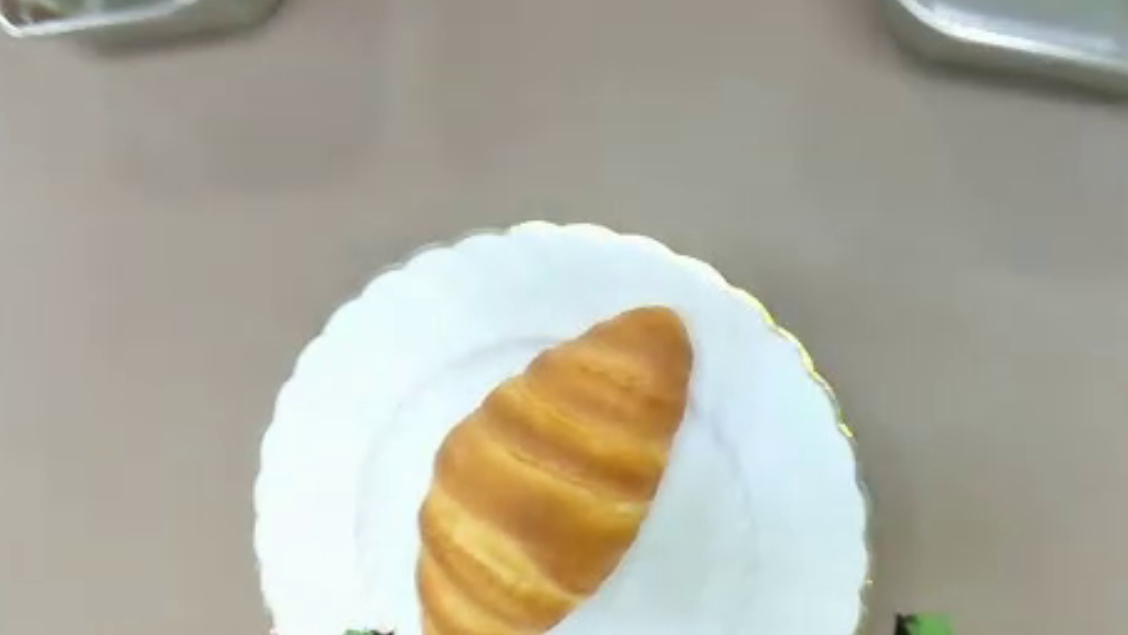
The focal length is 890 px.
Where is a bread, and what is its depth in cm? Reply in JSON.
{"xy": [551, 489], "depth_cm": 26.5}
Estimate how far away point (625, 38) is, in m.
0.295
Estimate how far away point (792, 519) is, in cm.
29.1
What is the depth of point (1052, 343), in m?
0.282
